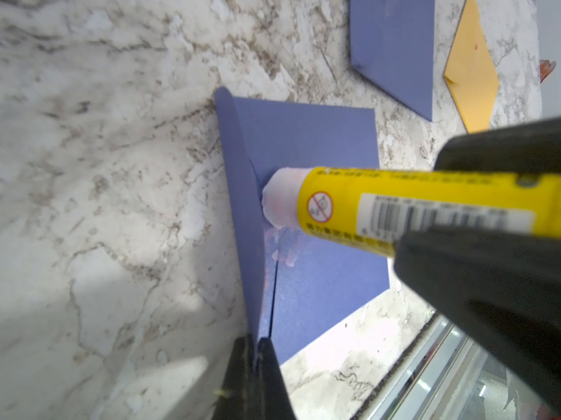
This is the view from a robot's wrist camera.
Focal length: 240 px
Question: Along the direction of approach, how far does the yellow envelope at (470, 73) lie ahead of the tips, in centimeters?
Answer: About 20.8 centimeters

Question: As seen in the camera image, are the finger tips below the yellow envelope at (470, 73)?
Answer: Yes

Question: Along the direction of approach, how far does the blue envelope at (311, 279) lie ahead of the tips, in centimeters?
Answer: About 2.8 centimeters

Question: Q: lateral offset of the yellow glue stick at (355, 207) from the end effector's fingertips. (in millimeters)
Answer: Right 29 millimeters

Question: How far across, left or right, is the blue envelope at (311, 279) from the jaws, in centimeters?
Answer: Right 3.1 centimeters

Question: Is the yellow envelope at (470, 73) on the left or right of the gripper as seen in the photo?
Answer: Right

